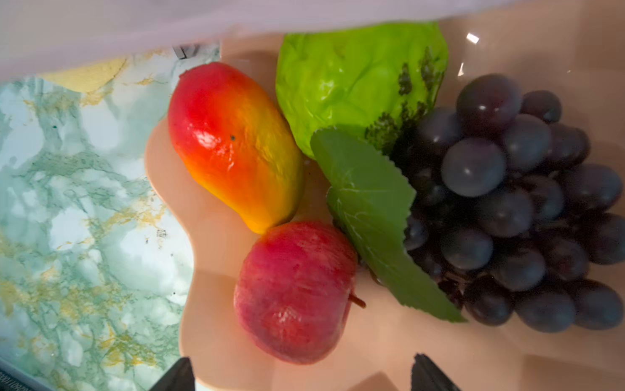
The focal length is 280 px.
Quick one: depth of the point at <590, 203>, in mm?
107 mm.

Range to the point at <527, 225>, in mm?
97 mm.

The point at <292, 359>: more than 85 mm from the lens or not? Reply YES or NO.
YES.

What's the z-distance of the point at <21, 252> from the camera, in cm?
24.9 cm.

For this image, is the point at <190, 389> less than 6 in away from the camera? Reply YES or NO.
YES.

